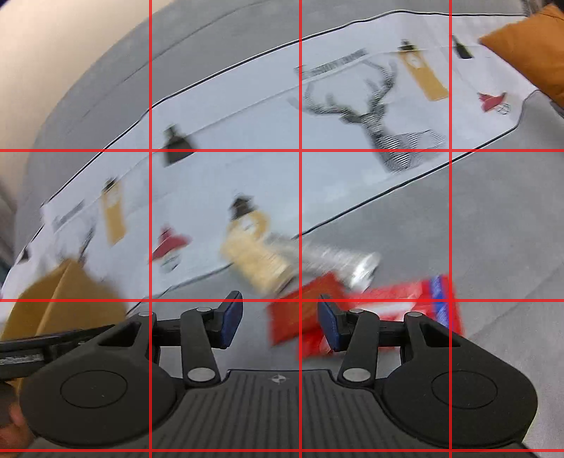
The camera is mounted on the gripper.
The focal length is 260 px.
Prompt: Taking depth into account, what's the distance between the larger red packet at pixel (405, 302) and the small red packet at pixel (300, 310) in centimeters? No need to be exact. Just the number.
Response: 10

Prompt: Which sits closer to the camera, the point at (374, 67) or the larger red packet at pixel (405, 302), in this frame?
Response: larger red packet at pixel (405, 302)

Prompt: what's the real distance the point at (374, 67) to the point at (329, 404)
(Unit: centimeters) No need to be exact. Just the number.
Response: 47

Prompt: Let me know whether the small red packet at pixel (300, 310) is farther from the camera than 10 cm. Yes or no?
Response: yes

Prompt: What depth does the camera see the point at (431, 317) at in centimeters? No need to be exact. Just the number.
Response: 18

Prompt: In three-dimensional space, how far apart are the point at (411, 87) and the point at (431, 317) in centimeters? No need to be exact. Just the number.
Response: 37

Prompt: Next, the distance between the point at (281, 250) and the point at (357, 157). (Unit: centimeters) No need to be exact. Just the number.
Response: 18

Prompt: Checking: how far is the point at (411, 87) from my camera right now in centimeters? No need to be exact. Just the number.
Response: 35

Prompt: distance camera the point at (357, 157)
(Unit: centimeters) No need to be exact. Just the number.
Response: 35

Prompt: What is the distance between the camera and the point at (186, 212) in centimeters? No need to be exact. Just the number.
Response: 40

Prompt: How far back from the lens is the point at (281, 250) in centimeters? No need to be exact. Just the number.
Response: 29

